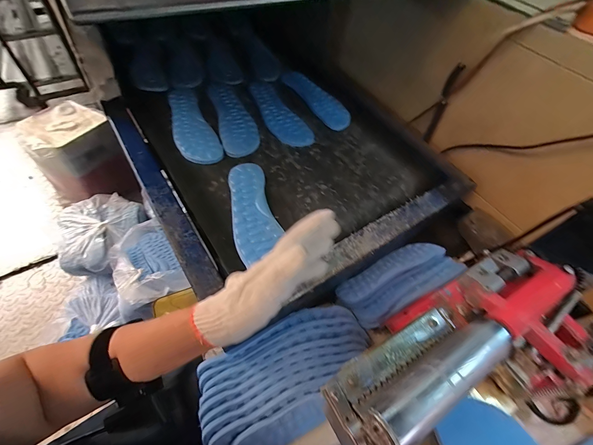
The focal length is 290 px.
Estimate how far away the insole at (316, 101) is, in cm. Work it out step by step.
Endpoints: (289, 71), (346, 128)
True size ≈ 21.2 cm
Size in the image = √((346 − 289)² + (128 − 71)²) = 81 px
Distance = focal length × true size / size in the image = 290 × 21.2 / 81 = 75.9 cm
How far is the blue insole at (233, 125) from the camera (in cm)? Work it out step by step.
Endpoints: (220, 83), (241, 157)
True size ≈ 18.0 cm
Size in the image = √((241 − 220)² + (157 − 83)²) = 77 px
Distance = focal length × true size / size in the image = 290 × 18.0 / 77 = 67.8 cm
